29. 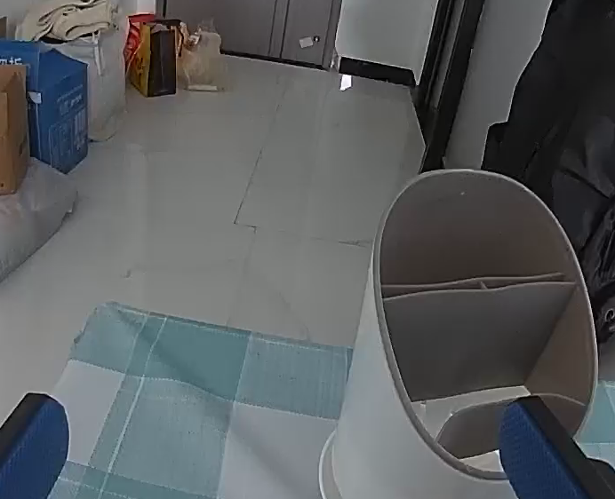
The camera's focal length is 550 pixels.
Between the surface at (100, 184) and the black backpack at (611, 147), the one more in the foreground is the black backpack at (611, 147).
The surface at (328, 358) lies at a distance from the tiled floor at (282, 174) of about 117.5 cm.
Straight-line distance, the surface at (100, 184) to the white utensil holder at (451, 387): 123.2 cm.
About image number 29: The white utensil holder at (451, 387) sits 25.2 cm from the camera.
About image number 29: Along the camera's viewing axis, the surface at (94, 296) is 98.3 cm out.
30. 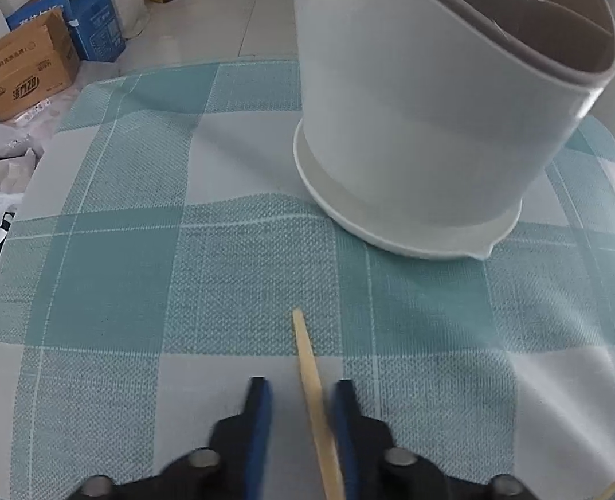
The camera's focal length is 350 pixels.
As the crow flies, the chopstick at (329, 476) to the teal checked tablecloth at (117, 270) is 12.2 cm.
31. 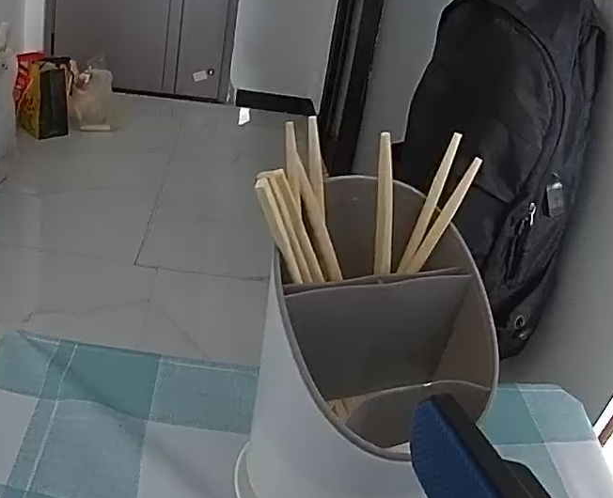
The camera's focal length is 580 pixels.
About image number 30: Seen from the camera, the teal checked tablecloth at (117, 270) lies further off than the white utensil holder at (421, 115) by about 5.4 cm.
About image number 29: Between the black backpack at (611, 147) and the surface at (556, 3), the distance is 21.6 cm.
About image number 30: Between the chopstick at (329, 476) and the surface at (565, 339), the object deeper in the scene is the surface at (565, 339).
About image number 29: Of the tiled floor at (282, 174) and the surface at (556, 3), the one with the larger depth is the tiled floor at (282, 174).
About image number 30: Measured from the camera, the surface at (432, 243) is 13.2 cm away.
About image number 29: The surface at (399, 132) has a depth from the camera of 195.2 cm.
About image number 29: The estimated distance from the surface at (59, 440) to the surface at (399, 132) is 195.0 cm.
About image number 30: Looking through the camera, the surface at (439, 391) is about 12.0 cm away.
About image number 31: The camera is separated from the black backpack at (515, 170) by 51.2 cm.
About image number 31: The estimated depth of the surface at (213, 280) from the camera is 127.7 cm.
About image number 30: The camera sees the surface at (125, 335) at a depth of 12.7 cm.
